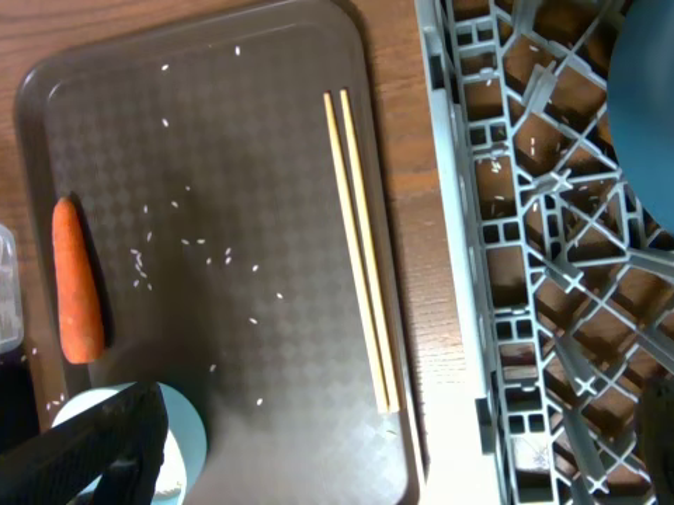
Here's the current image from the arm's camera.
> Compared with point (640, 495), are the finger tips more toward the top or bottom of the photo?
top
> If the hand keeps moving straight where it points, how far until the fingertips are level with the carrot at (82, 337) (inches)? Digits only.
9.0
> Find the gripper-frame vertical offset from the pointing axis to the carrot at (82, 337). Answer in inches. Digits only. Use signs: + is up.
-5.7
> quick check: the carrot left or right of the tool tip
left
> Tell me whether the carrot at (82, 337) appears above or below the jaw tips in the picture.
above
